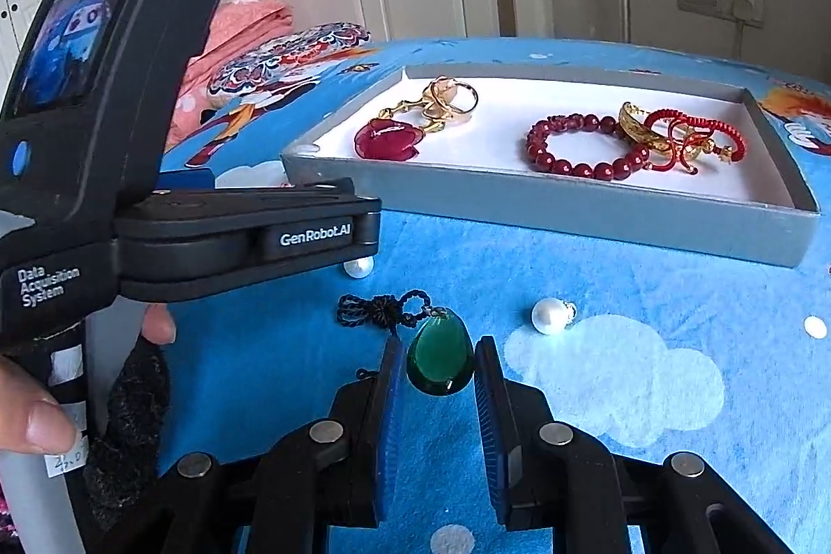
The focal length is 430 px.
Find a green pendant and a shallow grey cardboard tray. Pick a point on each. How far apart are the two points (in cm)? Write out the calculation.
Green pendant: pixel (440, 357), depth ≈ 12.1 cm
Shallow grey cardboard tray: pixel (769, 234), depth ≈ 14.9 cm
Offset across the image ≈ 15.0 cm
Depth offset = 14.9 − 12.1 = 2.8 cm
Straight-line distance = √(offset across the image² + depth offset²) = √(15.0² + 2.8²) = 15.3 cm
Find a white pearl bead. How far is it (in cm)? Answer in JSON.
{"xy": [552, 316], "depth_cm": 15.1}
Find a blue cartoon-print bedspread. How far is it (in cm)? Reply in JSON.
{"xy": [788, 357], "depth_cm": 12.2}
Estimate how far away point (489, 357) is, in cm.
10.7
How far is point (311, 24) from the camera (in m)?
1.130
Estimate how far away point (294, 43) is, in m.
0.771
